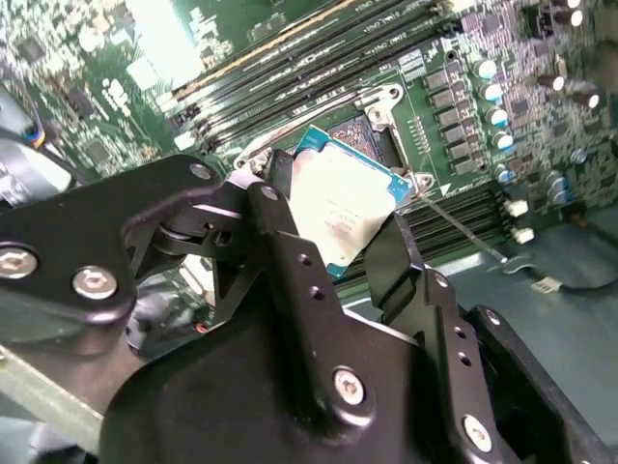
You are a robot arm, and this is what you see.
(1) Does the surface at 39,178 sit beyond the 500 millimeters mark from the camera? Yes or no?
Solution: no
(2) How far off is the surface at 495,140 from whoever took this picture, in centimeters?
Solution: 20.9 centimeters
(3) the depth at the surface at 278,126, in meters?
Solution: 0.213 meters
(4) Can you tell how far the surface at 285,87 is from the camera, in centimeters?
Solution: 20.1 centimeters
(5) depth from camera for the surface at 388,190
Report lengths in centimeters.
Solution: 15.0 centimeters
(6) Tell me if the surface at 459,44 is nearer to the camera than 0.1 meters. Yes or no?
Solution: no
